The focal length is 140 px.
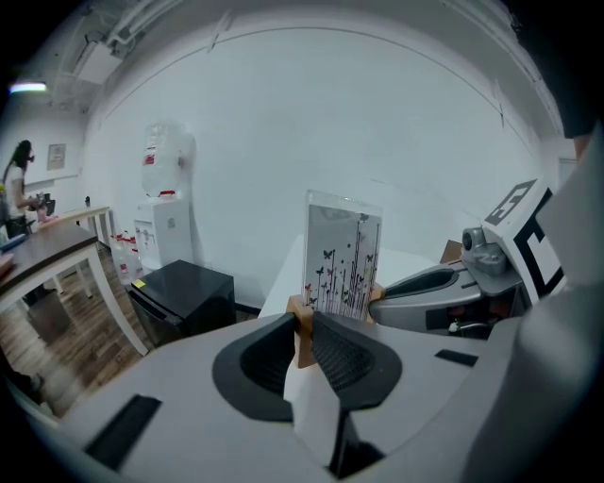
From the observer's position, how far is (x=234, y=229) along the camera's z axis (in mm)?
859

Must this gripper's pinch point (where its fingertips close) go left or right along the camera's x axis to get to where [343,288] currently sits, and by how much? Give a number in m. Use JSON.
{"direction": "right", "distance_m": 0.028}

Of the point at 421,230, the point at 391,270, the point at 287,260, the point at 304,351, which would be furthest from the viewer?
the point at 421,230

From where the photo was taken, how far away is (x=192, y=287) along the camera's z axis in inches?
22.17

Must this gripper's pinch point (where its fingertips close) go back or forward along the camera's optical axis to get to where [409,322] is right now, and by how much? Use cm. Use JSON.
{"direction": "back", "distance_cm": 2.1}

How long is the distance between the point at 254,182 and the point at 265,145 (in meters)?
0.215

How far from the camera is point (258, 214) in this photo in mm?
812

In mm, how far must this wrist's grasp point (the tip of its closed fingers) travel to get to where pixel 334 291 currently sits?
24

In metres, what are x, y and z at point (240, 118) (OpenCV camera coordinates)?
(-0.356, -0.722, 0.631)

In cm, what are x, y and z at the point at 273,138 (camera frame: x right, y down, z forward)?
(-15.4, -56.7, 66.1)

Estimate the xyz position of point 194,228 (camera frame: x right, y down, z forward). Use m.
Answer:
(-0.770, -0.102, 0.886)

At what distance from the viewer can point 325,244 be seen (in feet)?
0.357

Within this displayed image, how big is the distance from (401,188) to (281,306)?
846 millimetres

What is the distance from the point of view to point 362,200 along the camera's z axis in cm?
72.0

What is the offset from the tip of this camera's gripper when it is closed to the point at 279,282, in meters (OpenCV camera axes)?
(-0.052, 0.026, 0.165)

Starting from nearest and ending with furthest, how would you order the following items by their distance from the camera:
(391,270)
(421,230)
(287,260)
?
1. (287,260)
2. (391,270)
3. (421,230)

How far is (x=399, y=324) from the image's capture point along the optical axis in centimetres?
9.5

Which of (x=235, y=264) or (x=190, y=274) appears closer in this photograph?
(x=190, y=274)

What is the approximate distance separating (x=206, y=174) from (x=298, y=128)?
62.6cm

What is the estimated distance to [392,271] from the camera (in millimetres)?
418

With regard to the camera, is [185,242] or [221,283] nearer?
[221,283]

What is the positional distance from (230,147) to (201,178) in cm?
28.4

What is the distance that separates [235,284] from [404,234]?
1211 millimetres

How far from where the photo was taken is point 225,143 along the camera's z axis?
68.8cm

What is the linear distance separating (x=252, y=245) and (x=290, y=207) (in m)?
0.348

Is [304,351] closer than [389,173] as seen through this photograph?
Yes

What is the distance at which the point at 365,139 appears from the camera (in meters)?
0.613
